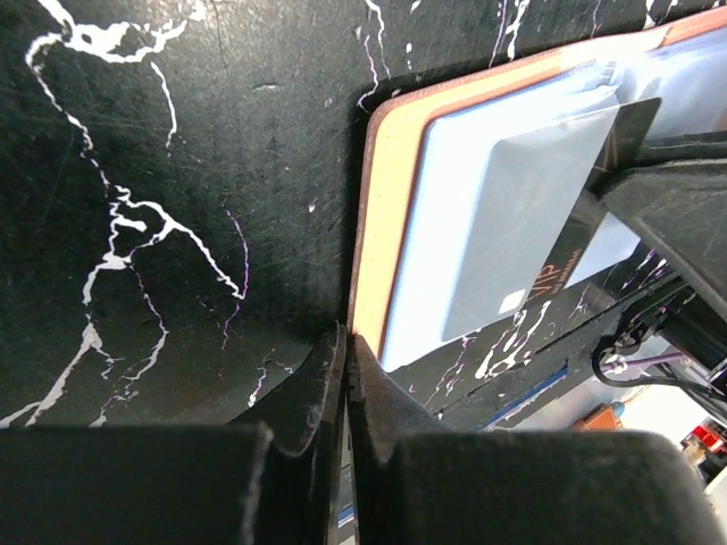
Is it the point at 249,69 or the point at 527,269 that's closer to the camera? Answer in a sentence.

The point at 249,69 is closer to the camera.

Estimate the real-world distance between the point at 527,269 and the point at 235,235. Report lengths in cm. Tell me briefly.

~10.9 centimeters

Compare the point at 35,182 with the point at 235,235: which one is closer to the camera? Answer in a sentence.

It looks like the point at 35,182 is nearer.

